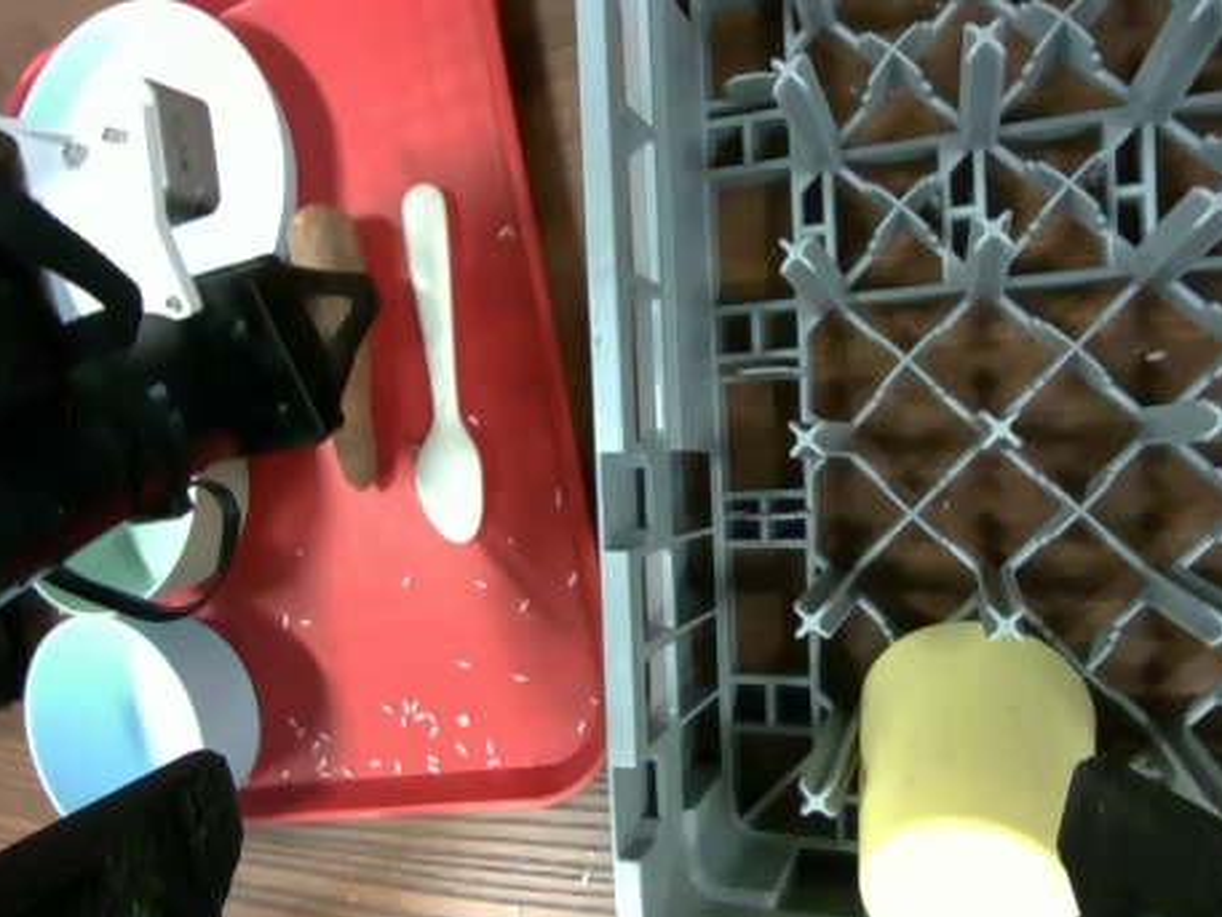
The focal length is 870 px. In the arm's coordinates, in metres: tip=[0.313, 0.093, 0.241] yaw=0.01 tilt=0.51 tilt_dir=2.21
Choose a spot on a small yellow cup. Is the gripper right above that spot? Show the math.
Small yellow cup: at (974, 707)
Spot straight below the gripper: (843, 570)
Offset right in the image ≈ 0.042 m
Offset up in the image ≈ -0.034 m
Image right, in the arm's axes = (cos(yaw), sin(yaw)) = (cos(0.01), sin(0.01)) = (1.000, 0.010)
Image up, in the arm's axes = (-sin(yaw), cos(yaw)) = (-0.010, 1.000)
Move = offset right * image right + offset up * image up = 0.042 * (1.000, 0.010) + (-0.034) * (-0.010, 1.000) = (0.042, -0.034) m
Goal = tip + move = (0.313, 0.093) + (0.042, -0.034) = (0.355, 0.059) m
Distance to move = sqrt(0.042^2 + (-0.034)^2) = 0.054 m
Lined up (within 0.02 m)? 0.054 >= 0.02, so no
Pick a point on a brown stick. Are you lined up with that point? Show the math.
Brown stick: at (322, 228)
Spot straight below the gripper: (843, 570)
Offset right in the image ≈ -0.225 m
Offset up in the image ≈ 0.135 m
Image right, in the arm's axes = (cos(yaw), sin(yaw)) = (cos(0.01), sin(0.01)) = (1.000, 0.010)
Image up, in the arm's axes = (-sin(yaw), cos(yaw)) = (-0.010, 1.000)
Move = offset right * image right + offset up * image up = -0.225 * (1.000, 0.010) + 0.135 * (-0.010, 1.000) = (-0.226, 0.133) m
Goal = tip + move = (0.313, 0.093) + (-0.226, 0.133) = (0.087, 0.226) m
Distance to move = sqrt((-0.226)^2 + 0.133^2) = 0.262 m
Lined up (within 0.02 m)? 0.262 >= 0.02, so no
